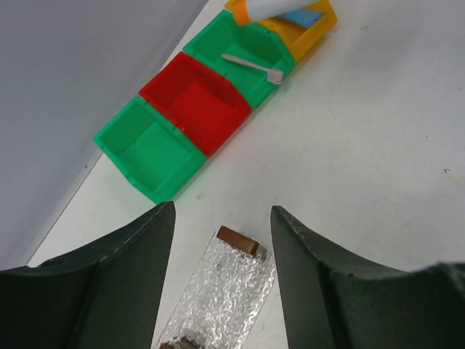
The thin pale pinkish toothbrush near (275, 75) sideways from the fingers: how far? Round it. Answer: About 0.08 meters right, I think.
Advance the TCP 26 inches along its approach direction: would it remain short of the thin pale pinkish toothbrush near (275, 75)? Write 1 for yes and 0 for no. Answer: 0
